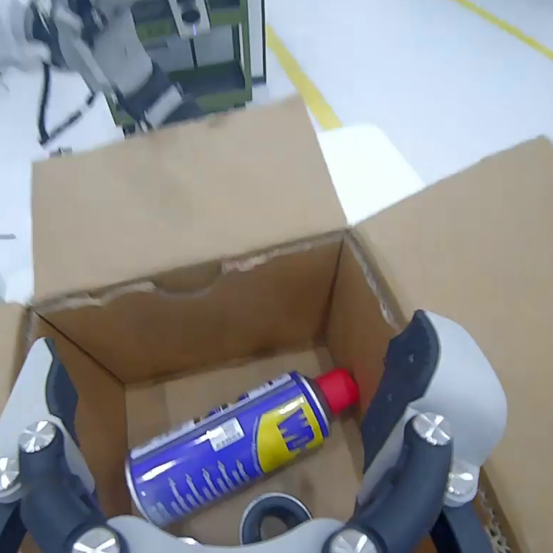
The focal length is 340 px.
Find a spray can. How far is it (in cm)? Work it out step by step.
Pixel: (191, 466)
Edges: (131, 496), (355, 385)
Size in pixels = √((355 - 131)² + (496 - 385)²) = 250 px
Real size ≈ 18.7 cm
Depth = focal length · real size / size in pixels = 340 · 18.7 / 250 = 25.4 cm
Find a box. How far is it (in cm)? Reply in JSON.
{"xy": [201, 261], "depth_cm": 22.9}
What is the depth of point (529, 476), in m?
0.133
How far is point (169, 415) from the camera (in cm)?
34.0
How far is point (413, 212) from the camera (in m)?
0.197
